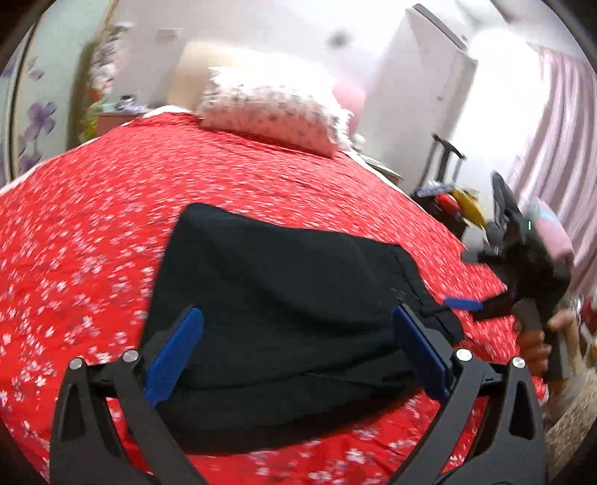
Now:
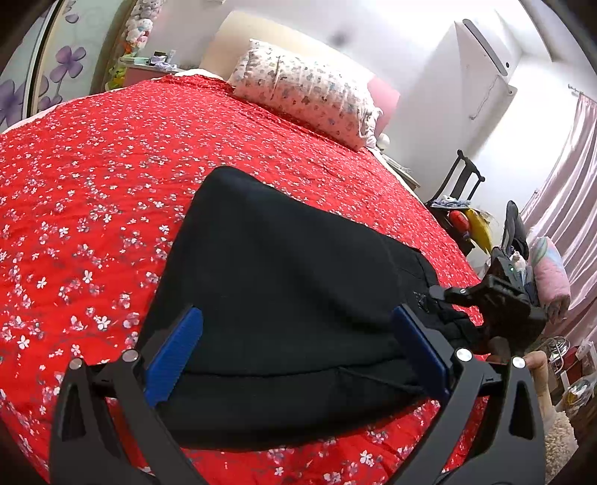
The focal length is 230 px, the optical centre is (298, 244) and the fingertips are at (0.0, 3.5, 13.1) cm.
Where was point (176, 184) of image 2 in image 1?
[154, 227]
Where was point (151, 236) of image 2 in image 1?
[137, 279]
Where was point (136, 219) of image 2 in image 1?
[122, 265]
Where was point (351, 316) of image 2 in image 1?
[329, 321]
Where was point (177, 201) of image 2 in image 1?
[156, 243]
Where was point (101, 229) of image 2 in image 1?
[93, 279]
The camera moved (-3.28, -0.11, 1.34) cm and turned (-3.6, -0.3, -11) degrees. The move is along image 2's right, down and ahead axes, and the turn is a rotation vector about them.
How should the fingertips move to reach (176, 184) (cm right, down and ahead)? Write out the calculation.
In image 1: (154, 227)
Lens distortion: too large to triangulate
Estimated depth: about 25.5 cm
Right of the camera: about -15.4 cm
Down from the camera: about -7.5 cm
Offset = (right, down, depth) - fingertips = (-15.4, -7.5, 25.5) - (0.0, 3.5, 13.1) = (-15.4, -11.0, 12.4) cm
If I closed now, would that point be between the fingertips? no
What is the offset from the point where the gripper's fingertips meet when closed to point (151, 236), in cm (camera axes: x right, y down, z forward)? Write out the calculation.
In image 1: (137, 279)
Lens distortion: too large to triangulate
Estimated depth: about 18.0 cm
Right of the camera: about -13.4 cm
Down from the camera: about -0.7 cm
Offset = (right, down, depth) - fingertips = (-13.4, -0.7, 18.0) - (0.0, 3.5, 13.1) = (-13.4, -4.2, 4.9) cm
If I closed now, would that point be between the fingertips? no
